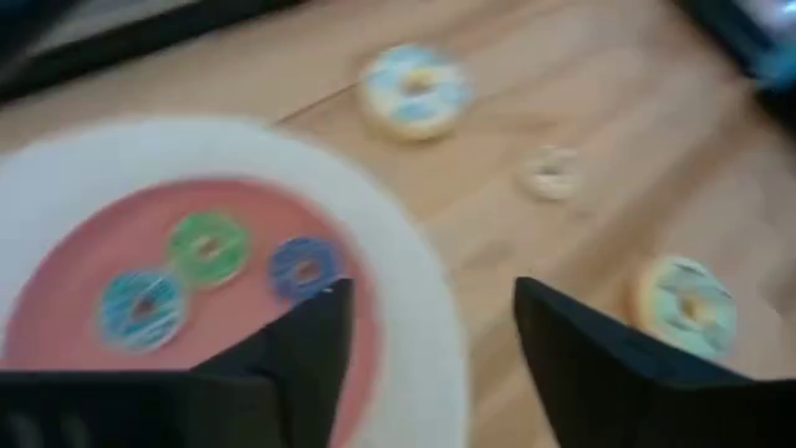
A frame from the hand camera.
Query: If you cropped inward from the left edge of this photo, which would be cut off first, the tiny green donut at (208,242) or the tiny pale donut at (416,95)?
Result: The tiny green donut.
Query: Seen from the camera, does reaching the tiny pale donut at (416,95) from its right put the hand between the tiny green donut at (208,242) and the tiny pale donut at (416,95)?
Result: No.
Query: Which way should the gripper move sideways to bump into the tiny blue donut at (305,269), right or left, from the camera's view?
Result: Left.
